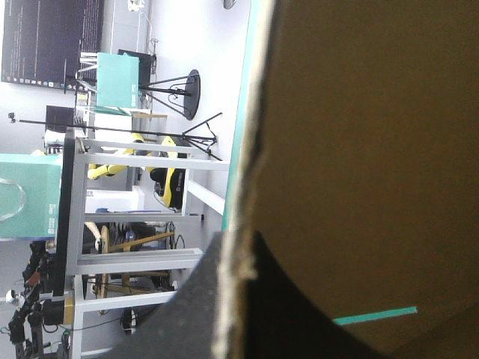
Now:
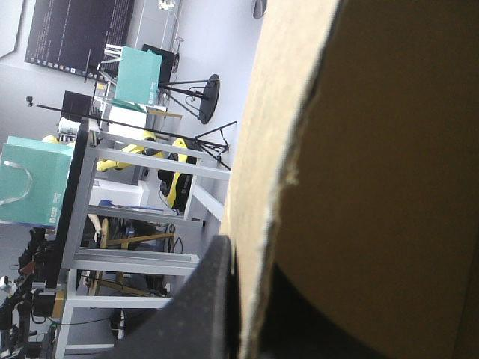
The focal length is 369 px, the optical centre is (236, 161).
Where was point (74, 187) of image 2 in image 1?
[68, 195]
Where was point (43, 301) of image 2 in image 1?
[52, 308]
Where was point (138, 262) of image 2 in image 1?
[142, 261]
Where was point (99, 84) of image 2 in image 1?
[79, 94]
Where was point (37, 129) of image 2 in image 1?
[23, 144]
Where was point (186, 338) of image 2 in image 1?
on the gripper
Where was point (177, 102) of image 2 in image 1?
[160, 101]
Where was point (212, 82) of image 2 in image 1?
[192, 78]
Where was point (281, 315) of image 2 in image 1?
on the gripper
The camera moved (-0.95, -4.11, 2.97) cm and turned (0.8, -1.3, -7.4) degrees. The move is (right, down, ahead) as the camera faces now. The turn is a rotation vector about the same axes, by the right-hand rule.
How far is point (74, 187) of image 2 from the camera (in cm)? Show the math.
Same point in image 1: (68, 195)
Lens distortion: small
With the camera's turn undone = (68, 195) rotated by (-0.8, 1.3, 7.4) degrees = (75, 179)
Shift in y = 179 - 187 = -8 px, too small to triangulate
Depth by eye: about 171.4 cm
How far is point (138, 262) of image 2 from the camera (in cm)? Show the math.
Same point in image 1: (142, 261)
Lens distortion: small
With the camera's turn undone = (142, 261) rotated by (-0.8, 1.3, 7.4) degrees = (138, 254)
Shift in y = 254 - 262 = -8 px, too small to triangulate
Depth by eye: about 203.6 cm
